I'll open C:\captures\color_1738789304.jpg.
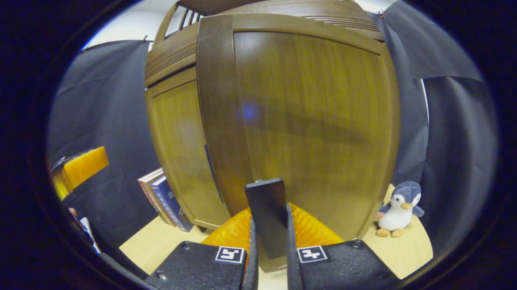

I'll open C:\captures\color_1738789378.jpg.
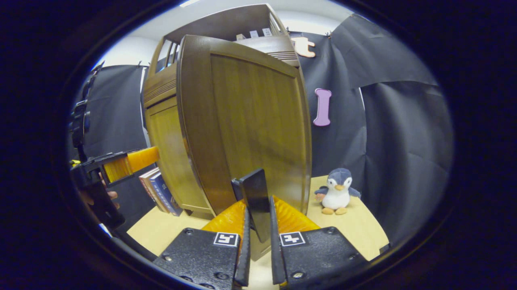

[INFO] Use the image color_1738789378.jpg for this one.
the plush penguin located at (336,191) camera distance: 41.5 centimetres
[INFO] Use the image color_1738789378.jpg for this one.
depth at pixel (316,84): 77.4 centimetres
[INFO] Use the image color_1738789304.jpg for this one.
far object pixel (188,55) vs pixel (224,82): pixel (188,55)
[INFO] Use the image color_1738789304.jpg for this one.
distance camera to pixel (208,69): 12.1 centimetres
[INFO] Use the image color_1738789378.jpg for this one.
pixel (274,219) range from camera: 9.5 centimetres
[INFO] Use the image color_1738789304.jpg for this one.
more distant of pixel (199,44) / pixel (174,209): pixel (174,209)
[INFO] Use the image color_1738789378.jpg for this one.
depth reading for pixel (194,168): 13.3 centimetres
